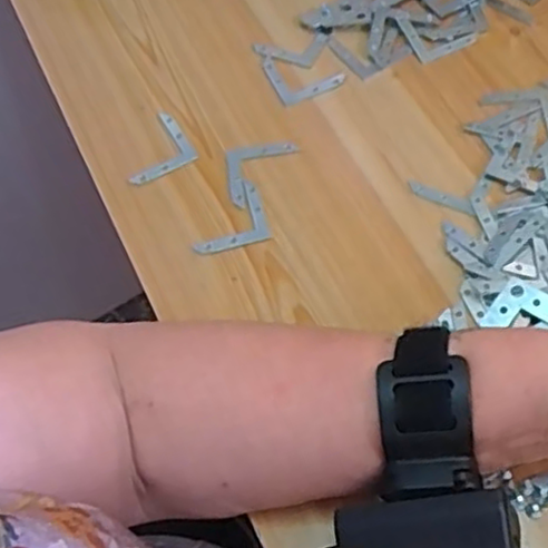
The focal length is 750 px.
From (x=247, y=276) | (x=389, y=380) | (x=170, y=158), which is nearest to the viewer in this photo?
(x=389, y=380)

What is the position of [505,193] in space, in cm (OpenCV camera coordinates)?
(12.9, -4.5, 41.0)

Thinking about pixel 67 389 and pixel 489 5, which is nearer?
pixel 67 389

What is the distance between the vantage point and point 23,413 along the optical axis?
27.5 centimetres

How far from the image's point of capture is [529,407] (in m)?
0.272

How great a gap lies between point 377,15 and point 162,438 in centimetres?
32.3

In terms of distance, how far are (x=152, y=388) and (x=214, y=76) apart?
0.808 feet

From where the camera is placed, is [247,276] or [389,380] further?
[247,276]

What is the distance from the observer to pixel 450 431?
27.5 centimetres

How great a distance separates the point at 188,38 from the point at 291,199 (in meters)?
0.152

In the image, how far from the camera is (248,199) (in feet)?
1.413

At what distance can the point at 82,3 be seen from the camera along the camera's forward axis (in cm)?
54.1

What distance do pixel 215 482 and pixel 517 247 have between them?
0.648 ft

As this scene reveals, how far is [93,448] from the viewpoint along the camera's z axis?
289 mm

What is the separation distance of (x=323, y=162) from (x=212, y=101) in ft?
0.283

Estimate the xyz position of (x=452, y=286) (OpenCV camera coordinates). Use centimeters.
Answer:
(9.3, 0.7, 38.3)

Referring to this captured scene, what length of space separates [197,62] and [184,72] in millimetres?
11

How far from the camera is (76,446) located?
282 mm

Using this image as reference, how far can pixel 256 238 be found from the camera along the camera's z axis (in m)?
0.418

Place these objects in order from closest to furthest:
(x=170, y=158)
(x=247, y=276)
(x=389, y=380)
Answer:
1. (x=389, y=380)
2. (x=247, y=276)
3. (x=170, y=158)

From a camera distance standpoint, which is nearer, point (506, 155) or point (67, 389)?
point (67, 389)

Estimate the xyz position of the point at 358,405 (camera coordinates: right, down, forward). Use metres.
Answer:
(0.033, 0.052, 0.290)

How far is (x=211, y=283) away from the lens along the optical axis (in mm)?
407
